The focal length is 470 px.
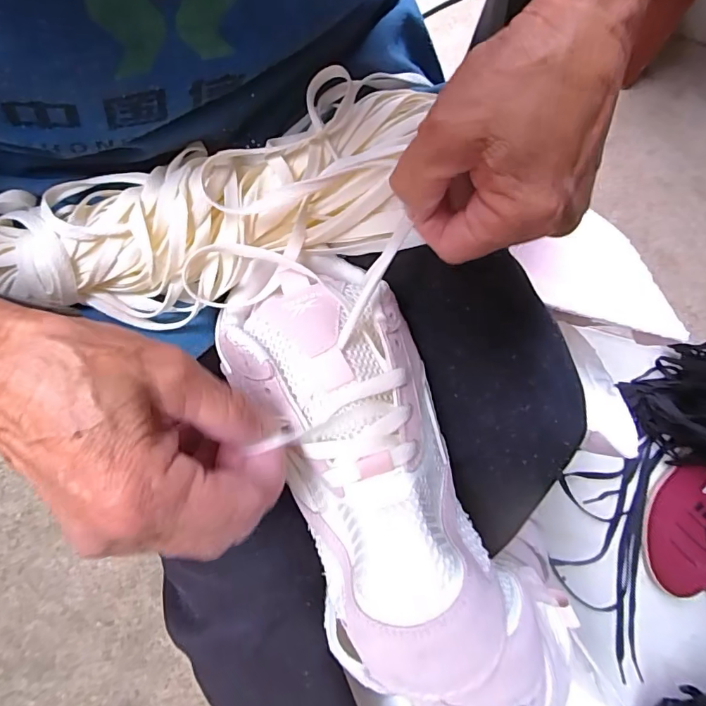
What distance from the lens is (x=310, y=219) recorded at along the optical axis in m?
0.261

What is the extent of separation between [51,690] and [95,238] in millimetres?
595

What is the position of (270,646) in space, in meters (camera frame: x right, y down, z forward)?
(-0.048, 0.163, 0.286)

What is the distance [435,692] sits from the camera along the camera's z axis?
200 mm

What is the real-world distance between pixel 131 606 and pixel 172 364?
1.797 feet

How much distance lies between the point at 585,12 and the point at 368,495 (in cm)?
20.1

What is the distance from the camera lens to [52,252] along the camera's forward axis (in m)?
0.229

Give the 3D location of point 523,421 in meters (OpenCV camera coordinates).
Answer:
(0.085, 0.033, 0.250)

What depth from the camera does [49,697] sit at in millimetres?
570

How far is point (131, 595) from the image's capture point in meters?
0.591

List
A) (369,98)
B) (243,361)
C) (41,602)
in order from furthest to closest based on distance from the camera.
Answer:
(41,602) > (369,98) > (243,361)

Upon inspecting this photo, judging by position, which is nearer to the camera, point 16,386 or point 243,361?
point 16,386

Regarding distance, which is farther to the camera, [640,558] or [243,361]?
[640,558]

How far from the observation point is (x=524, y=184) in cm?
17.1

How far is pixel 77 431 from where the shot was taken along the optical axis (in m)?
0.149

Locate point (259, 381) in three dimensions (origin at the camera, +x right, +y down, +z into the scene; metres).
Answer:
(-0.046, 0.012, 0.232)

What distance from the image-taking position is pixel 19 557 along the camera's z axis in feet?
1.953

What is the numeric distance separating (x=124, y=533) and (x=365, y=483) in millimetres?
101

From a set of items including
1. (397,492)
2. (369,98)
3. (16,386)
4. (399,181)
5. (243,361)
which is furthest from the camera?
(369,98)

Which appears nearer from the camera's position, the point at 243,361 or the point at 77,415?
the point at 77,415

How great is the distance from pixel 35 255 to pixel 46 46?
0.341 ft

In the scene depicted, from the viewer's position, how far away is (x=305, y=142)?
25.0cm

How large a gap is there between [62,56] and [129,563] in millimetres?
586
